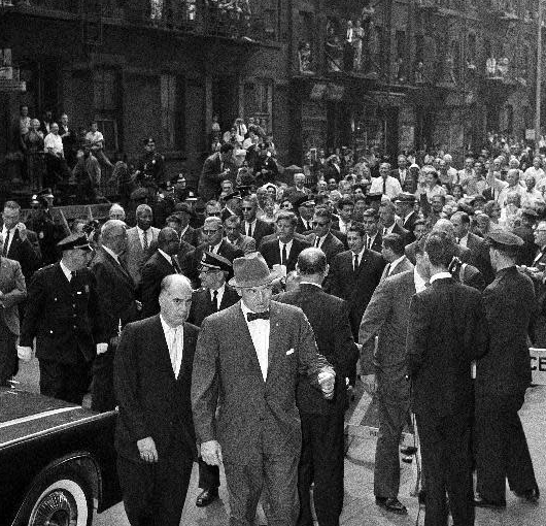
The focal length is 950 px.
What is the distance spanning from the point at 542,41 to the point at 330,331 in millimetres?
48292

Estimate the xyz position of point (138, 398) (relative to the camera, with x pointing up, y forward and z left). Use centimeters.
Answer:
(-82, 584, 81)

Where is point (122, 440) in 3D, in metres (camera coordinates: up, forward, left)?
(-1.06, 5.81, 0.90)

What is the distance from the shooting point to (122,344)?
19.3ft

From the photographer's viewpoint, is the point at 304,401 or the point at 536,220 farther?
the point at 536,220

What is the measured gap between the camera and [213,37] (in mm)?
25238

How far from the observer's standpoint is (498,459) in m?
7.23

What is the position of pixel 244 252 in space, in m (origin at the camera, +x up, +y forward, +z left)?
(0.12, 10.46, 0.31)

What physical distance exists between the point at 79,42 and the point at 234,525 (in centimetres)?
1816

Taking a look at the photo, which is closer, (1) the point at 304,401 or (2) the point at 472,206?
(1) the point at 304,401

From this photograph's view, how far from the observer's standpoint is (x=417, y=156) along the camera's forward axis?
35.7m

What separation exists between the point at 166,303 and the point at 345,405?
1656mm

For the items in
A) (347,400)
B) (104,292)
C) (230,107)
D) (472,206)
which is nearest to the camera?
(347,400)

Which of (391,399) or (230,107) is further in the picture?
(230,107)

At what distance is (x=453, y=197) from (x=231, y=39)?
39.1 feet

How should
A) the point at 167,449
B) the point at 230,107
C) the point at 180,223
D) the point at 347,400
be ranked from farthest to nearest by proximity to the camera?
the point at 230,107, the point at 180,223, the point at 347,400, the point at 167,449

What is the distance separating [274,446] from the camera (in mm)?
5562

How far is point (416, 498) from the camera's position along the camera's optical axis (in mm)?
7521

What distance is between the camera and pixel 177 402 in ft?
19.1

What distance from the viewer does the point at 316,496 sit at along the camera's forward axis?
661 centimetres

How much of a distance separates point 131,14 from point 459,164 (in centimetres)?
2073

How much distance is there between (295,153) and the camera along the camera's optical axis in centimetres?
3087

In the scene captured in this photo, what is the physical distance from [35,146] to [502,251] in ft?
47.5
